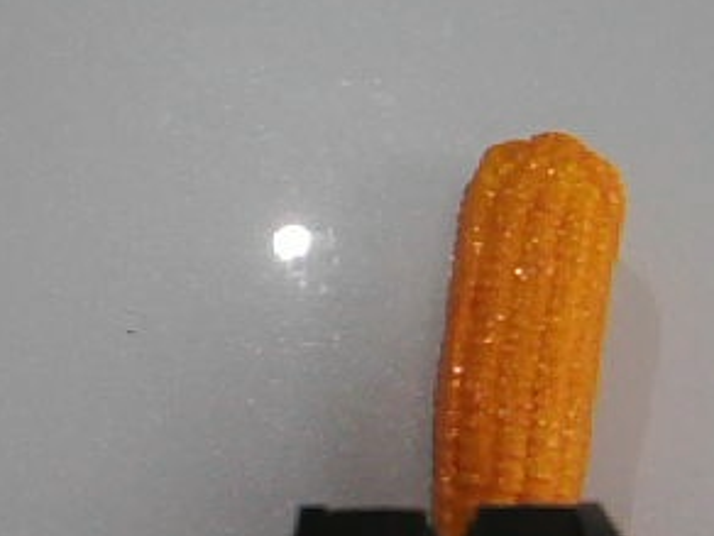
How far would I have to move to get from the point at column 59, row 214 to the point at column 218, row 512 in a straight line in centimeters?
Straight line: 11.7 cm.

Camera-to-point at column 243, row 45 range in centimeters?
It's about 42.1 cm away.

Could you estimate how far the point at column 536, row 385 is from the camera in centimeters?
I'd estimate 30.1 cm.

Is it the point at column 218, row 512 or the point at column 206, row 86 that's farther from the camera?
The point at column 206, row 86 is further.

